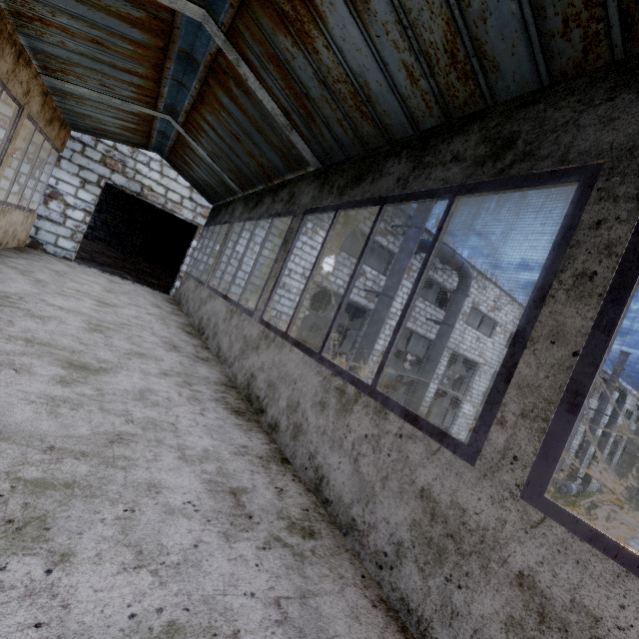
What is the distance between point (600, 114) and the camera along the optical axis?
61.0 inches

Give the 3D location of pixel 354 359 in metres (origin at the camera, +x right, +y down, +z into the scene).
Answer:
(1.34, 1.52, 12.05)

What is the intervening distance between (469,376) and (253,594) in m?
19.3

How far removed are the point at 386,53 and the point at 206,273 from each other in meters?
8.37

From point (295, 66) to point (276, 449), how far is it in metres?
3.43

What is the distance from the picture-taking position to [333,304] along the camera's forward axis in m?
33.2

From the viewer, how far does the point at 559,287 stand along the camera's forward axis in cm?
145

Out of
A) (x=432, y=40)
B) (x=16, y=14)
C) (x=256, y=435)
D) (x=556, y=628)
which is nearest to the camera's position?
(x=556, y=628)

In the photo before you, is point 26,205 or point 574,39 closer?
point 574,39

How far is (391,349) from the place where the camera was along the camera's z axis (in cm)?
212

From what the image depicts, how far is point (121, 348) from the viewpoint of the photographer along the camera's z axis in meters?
3.49

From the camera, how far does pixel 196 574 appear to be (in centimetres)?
131

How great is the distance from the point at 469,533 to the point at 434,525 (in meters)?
0.17

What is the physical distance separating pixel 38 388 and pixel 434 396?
40860 millimetres

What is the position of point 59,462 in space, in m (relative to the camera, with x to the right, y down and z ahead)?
(-1.29, 0.71, 1.59)

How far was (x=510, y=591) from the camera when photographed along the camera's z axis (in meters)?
1.23

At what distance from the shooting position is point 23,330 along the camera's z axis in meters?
2.91

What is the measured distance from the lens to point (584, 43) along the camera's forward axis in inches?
63.4

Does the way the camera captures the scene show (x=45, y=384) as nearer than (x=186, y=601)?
No

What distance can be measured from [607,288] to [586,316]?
0.44 feet

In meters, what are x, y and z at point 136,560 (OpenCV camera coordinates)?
(-0.72, 0.95, 1.26)

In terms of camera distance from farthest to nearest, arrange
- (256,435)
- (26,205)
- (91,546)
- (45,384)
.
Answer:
(26,205)
(256,435)
(45,384)
(91,546)

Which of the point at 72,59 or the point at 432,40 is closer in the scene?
the point at 432,40
